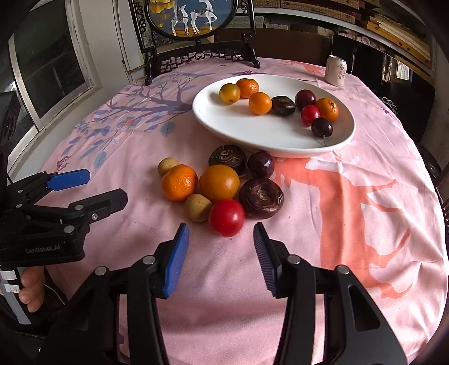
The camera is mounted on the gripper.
Farther one, the red tomato or the white oval plate?

The white oval plate

What's the minimum gripper opening that fits around the red tomato?

2.9 centimeters

From the plum at (260,164), how far is the drink can at (336,70)?

44.6 centimeters

What's the depth of the plum in this frame?

16.4 centimeters

please estimate depth for the drink can

32.6 centimeters

